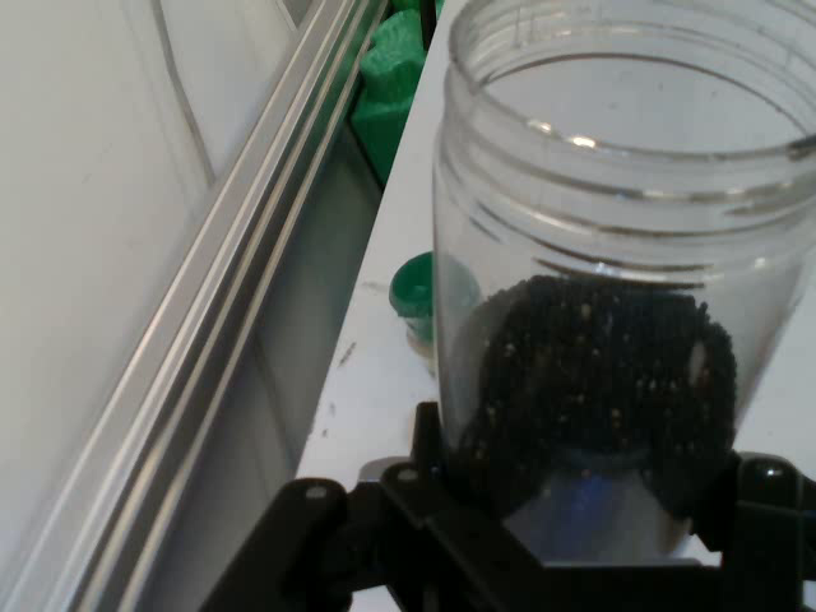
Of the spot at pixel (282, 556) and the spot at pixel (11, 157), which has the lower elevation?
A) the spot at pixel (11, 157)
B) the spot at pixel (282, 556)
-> A
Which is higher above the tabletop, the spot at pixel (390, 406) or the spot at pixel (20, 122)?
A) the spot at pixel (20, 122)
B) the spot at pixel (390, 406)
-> A
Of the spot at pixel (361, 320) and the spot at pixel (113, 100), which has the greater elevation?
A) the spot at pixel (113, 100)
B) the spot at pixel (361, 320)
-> A
